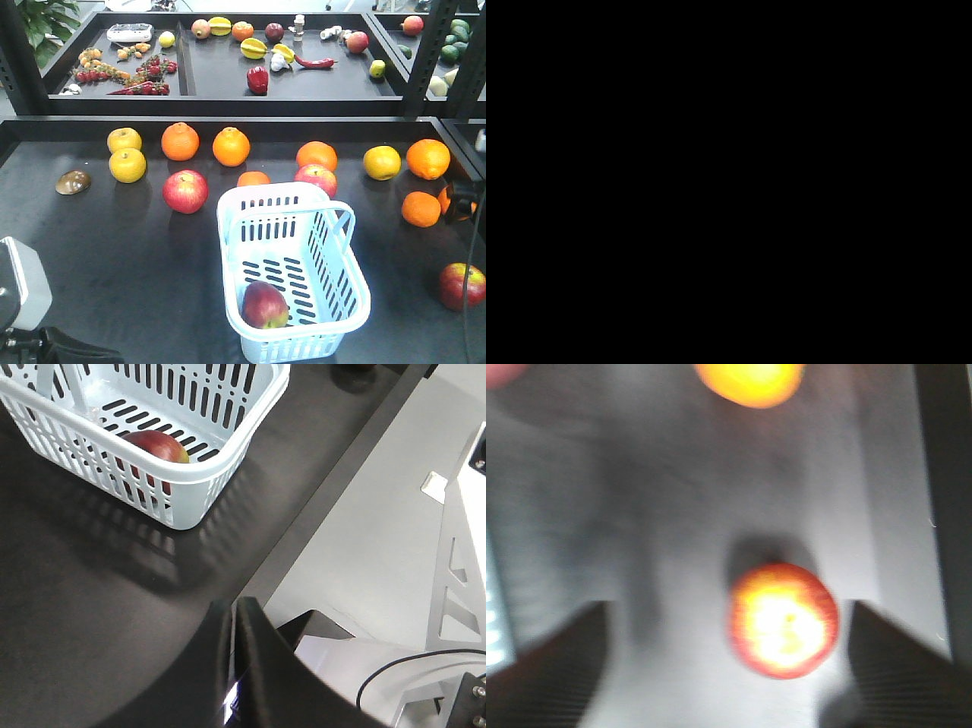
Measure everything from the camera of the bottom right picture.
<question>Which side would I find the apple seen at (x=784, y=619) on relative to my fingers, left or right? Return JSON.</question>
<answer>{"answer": "right"}</answer>
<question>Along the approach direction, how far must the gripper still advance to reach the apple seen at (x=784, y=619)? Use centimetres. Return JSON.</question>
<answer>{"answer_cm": 7.2}</answer>
